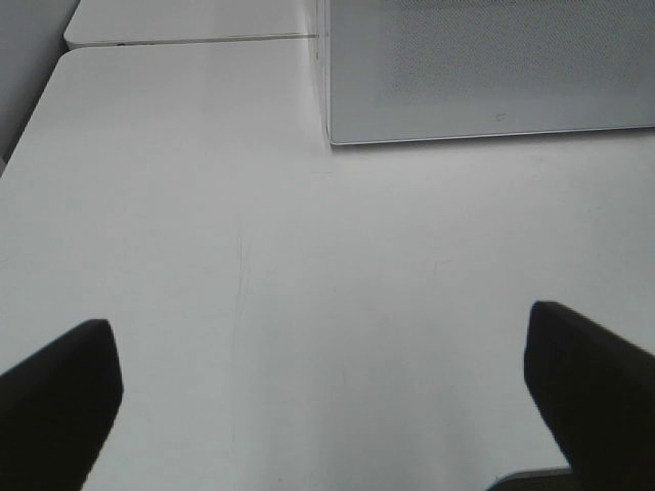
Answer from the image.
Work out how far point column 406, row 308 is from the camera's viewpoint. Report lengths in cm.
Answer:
The camera is 42cm from point column 406, row 308.
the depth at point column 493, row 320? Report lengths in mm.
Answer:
Roughly 409mm.
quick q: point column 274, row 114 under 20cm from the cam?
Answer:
no
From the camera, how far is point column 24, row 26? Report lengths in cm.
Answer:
Around 63cm.
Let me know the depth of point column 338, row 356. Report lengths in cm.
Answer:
Somewhere near 39cm.
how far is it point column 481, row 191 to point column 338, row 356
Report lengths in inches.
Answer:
It's about 9in.
